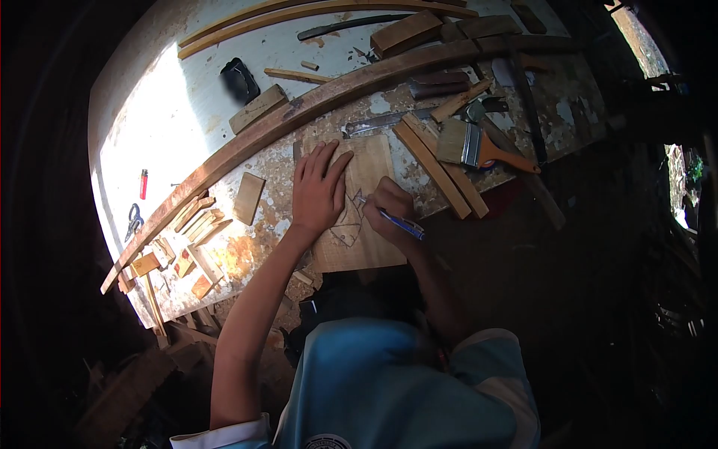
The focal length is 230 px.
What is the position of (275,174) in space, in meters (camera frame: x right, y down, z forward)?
(-0.161, -0.105, 0.391)

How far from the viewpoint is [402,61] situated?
0.29m

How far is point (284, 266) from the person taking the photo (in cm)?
28.9

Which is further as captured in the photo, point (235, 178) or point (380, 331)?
point (235, 178)

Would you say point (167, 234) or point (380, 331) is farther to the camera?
point (167, 234)

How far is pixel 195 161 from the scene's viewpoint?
391mm

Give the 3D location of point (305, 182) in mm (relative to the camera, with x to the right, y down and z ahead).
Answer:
(-89, -76, 342)

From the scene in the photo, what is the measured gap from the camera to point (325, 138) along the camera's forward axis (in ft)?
1.15

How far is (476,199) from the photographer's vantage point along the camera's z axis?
35.6cm

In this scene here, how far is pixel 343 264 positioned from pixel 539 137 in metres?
0.47

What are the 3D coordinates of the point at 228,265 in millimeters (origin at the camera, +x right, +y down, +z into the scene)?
(-299, 76, 445)

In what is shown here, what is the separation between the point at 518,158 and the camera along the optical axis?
1.010 feet

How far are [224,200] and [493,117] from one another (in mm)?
558

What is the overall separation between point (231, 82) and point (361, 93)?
0.937 feet

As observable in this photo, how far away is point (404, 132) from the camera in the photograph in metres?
0.34

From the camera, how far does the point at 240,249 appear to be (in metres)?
0.43

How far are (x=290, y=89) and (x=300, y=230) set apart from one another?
0.883ft

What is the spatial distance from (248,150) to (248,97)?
0.12 meters

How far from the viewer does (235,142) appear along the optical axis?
12.98 inches

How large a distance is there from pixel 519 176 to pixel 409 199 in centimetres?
25.4

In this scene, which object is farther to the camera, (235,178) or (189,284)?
(189,284)
